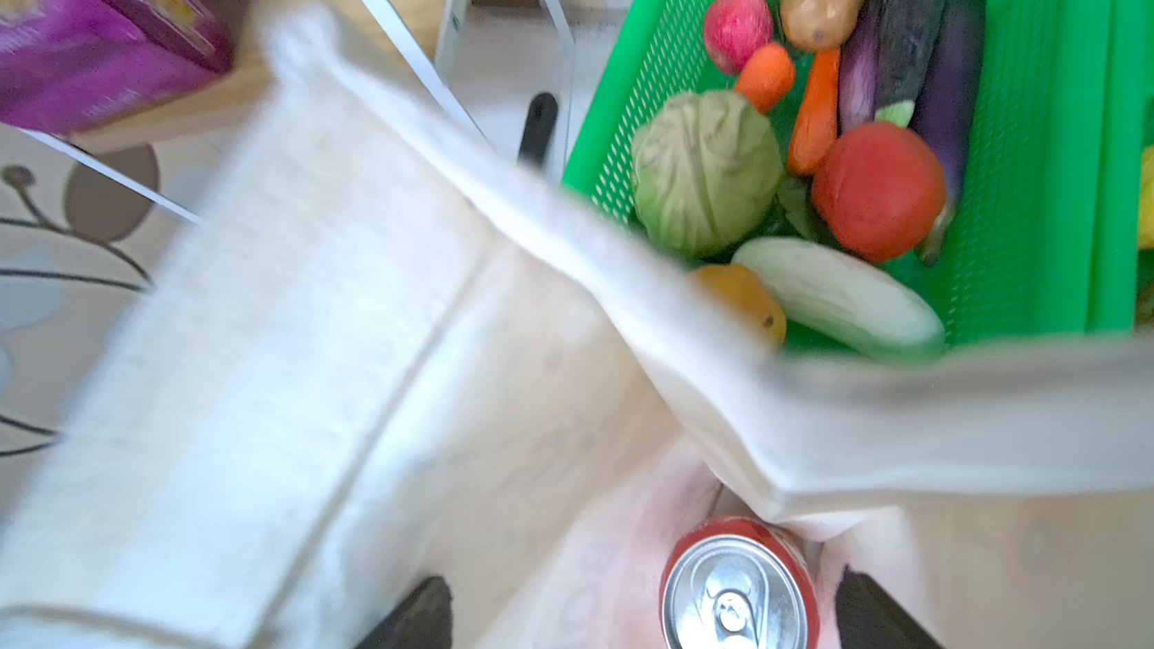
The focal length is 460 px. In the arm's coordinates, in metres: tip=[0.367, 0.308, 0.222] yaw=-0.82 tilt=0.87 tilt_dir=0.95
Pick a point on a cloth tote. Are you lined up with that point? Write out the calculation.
Cloth tote: at (289, 364)
Where the gripper would land if lowered vertically: (697, 570)
Gap right in the image ≈ -0.041 m
Gap up in the image ≈ 0.033 m
Image right, in the arm's axes = (cos(yaw), sin(yaw)) = (cos(-0.82), sin(-0.82)) = (0.682, -0.731)
Image up, in the arm's axes = (-sin(yaw), cos(yaw)) = (0.731, 0.682)
Move = gap right · image right + gap up · image up = -0.041 · (0.682, -0.731) + 0.033 · (0.731, 0.682) = (-0.004, 0.052) m
New position = tip + move = (0.367, 0.308) + (-0.004, 0.052) = (0.363, 0.360) m
Length of the move = √((-0.004)² + 0.052²) = 0.052 m
Lined up (within 0.02 m)? 0.052 ≥ 0.02, so no
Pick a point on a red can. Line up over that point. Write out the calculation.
Red can: at (738, 613)
Where the gripper would land if lowered vertically: (697, 570)
Gap right in the image ≈ 0.015 m
Gap up in the image ≈ -0.014 m
Image right, in the arm's axes = (cos(yaw), sin(yaw)) = (cos(-0.82), sin(-0.82)) = (0.682, -0.731)
Image up, in the arm's axes = (-sin(yaw), cos(yaw)) = (0.731, 0.682)
Move = gap right · image right + gap up · image up = 0.015 · (0.682, -0.731) + (-0.014) · (0.731, 0.682) = (0.000, -0.021) m
New position = tip + move = (0.367, 0.308) + (0.000, -0.021) = (0.367, 0.287) m
Length of the move = √(0.000² + (-0.021)²) = 0.021 m
Lined up already (within 0.02 m)? 0.021 ≥ 0.02, so no
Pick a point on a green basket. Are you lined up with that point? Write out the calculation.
Green basket: at (1029, 149)
Where the gripper would land if lowered vertically: (697, 570)
Gap right in the image ≈ 0.181 m
Gap up in the image ≈ 0.190 m
Image right, in the arm's axes = (cos(yaw), sin(yaw)) = (cos(-0.82), sin(-0.82)) = (0.682, -0.731)
Image up, in the arm's axes = (-sin(yaw), cos(yaw)) = (0.731, 0.682)
Move = gap right · image right + gap up · image up = 0.181 · (0.682, -0.731) + 0.190 · (0.731, 0.682) = (0.262, -0.003) m
New position = tip + move = (0.367, 0.308) + (0.262, -0.003) = (0.629, 0.305) m
Length of the move = √(0.262² + (-0.003)²) = 0.262 m
Lined up (within 0.02 m)? 0.262 ≥ 0.02, so no
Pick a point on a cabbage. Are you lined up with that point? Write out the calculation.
Cabbage: at (707, 170)
Where the gripper would land if lowered vertically: (697, 570)
Gap right in the image ≈ 0.013 m
Gap up in the image ≈ 0.193 m
Image right, in the arm's axes = (cos(yaw), sin(yaw)) = (cos(-0.82), sin(-0.82)) = (0.682, -0.731)
Image up, in the arm's axes = (-sin(yaw), cos(yaw)) = (0.731, 0.682)
Move = gap right · image right + gap up · image up = 0.013 · (0.682, -0.731) + 0.193 · (0.731, 0.682) = (0.150, 0.122) m
New position = tip + move = (0.367, 0.308) + (0.150, 0.122) = (0.517, 0.430) m
Length of the move = √(0.150² + 0.122²) = 0.193 m
Lined up (within 0.02 m)? 0.193 ≥ 0.02, so no
